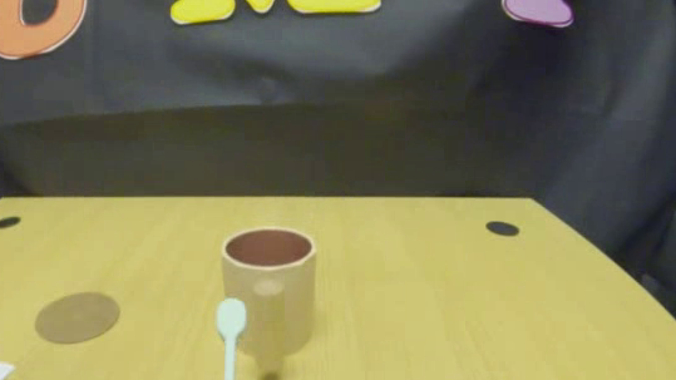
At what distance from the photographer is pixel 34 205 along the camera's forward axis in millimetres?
618

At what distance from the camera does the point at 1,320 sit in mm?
298

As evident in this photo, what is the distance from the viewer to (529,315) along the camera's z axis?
1.229 ft

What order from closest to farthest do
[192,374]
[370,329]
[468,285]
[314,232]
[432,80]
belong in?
[192,374]
[370,329]
[468,285]
[314,232]
[432,80]

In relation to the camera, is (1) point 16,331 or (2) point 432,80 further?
(2) point 432,80

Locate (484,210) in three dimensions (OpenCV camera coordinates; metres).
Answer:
(0.250, 0.033, 0.645)

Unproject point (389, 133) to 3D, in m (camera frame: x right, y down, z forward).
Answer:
(0.087, -0.104, 0.655)

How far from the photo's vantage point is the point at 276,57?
24.16 inches

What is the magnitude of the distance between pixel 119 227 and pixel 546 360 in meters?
0.591

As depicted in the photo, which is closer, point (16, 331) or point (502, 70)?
point (16, 331)

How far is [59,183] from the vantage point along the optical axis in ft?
2.135

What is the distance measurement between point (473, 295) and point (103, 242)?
48.9cm

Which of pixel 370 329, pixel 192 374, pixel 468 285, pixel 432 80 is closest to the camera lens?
pixel 192 374

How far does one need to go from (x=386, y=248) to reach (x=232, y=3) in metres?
0.506

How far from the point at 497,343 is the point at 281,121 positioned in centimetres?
48.4

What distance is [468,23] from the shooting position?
58.8 centimetres

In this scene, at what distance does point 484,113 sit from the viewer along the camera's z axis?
0.641m

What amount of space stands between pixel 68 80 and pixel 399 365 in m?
0.742

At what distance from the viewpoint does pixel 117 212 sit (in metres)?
0.598

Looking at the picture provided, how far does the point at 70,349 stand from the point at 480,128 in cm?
67.5

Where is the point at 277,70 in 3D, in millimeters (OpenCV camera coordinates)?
(-88, -218, 618)

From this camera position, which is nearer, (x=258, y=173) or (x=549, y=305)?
(x=549, y=305)

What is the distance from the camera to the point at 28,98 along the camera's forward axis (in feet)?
1.966
